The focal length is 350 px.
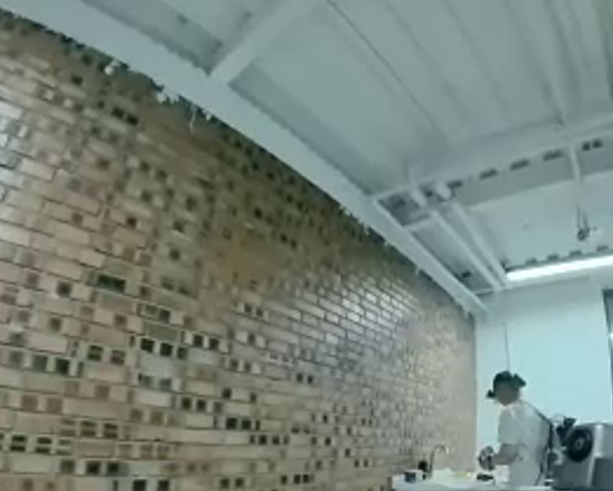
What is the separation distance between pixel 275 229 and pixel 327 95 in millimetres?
889

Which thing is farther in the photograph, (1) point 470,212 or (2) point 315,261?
(1) point 470,212

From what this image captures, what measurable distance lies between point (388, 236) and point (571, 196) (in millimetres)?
1497

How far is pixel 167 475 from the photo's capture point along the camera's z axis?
38.20 inches

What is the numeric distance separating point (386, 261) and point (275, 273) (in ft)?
3.59

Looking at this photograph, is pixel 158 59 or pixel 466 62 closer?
pixel 158 59

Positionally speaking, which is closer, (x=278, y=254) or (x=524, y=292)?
(x=278, y=254)

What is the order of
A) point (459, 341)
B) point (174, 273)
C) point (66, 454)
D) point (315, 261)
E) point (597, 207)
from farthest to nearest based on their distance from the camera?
point (459, 341) > point (597, 207) > point (315, 261) > point (174, 273) > point (66, 454)

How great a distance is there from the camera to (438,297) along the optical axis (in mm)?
3062

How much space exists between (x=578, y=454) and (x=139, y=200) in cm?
139.7

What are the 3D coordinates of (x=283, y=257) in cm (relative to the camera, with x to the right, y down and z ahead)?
(-11.2, 5.4, 174.6)

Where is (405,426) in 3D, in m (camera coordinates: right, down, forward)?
(0.694, 1.189, 2.146)

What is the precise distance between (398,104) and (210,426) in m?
1.97

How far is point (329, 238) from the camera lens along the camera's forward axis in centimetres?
208.1

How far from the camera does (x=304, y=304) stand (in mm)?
1752

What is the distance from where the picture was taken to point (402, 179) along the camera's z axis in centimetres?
246.3

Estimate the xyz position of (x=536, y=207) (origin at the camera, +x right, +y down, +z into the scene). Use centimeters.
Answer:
(182.7, -39.8, 271.1)

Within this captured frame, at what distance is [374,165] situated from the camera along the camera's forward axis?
2.56 meters

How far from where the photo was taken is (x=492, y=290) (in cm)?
366.6

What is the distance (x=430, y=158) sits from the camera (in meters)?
2.41

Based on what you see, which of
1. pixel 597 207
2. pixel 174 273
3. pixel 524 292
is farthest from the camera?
pixel 524 292

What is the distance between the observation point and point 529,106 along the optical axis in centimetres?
196.2

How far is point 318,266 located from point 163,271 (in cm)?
88.8
